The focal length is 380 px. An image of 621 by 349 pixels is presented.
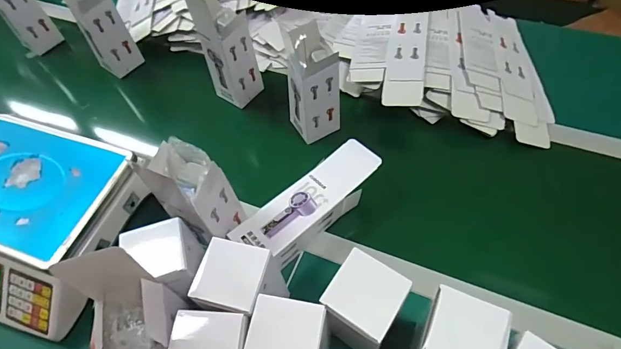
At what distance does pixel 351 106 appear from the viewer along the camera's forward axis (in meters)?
0.772

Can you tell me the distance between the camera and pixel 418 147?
2.434 ft

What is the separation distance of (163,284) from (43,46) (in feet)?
2.605

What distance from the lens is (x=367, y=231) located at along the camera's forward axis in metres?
0.758

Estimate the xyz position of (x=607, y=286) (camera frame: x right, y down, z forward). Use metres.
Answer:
(0.462, 0.174, 0.595)

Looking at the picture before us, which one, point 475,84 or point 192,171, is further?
point 475,84

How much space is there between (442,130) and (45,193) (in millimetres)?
658

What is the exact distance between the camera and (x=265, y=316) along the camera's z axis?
389mm

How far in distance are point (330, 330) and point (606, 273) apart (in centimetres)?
44.8

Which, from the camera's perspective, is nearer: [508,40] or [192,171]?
[192,171]

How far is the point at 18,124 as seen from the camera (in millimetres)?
613

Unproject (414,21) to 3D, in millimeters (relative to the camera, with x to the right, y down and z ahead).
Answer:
(207, -303, 761)

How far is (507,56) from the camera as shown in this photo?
74.0 cm

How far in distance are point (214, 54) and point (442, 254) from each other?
1.878 feet

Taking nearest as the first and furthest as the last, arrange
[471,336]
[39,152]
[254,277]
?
[471,336]
[254,277]
[39,152]

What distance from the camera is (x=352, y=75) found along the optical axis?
0.732 m

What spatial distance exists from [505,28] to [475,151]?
28.5 cm

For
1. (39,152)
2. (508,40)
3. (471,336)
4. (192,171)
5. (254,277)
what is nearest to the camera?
(471,336)

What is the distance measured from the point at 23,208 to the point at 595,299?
0.872 m

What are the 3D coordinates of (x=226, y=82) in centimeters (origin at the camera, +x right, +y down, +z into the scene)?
(-15.9, -17.3, 72.3)

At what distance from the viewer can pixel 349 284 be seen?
400mm

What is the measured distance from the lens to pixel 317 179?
581mm

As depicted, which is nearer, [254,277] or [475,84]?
[254,277]
